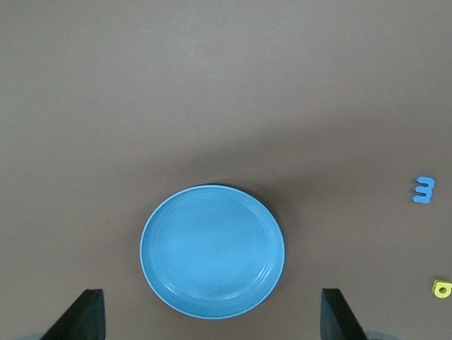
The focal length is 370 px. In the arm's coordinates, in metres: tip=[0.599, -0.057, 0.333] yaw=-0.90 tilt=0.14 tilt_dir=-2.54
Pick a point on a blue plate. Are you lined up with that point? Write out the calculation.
Blue plate: at (212, 253)
Going straight down, the gripper lands at: (231, 147)
Gap right in the picture ≈ -0.029 m
Gap up in the picture ≈ -0.149 m
Picture right, in the arm's axes = (cos(yaw), sin(yaw)) = (cos(-0.90), sin(-0.90)) = (0.622, -0.783)
Picture up, in the arm's axes = (-sin(yaw), cos(yaw)) = (0.783, 0.622)
Move = gap right × picture right + gap up × picture up = -0.029 × (0.622, -0.783) + (-0.149) × (0.783, 0.622) = (-0.135, -0.070) m
Goal = tip + move = (0.599, -0.057) + (-0.135, -0.070) = (0.464, -0.127) m
Length of the move = √((-0.135)² + (-0.070)²) = 0.152 m
Lined up (within 0.02 m)? 0.152 ≥ 0.02, so no
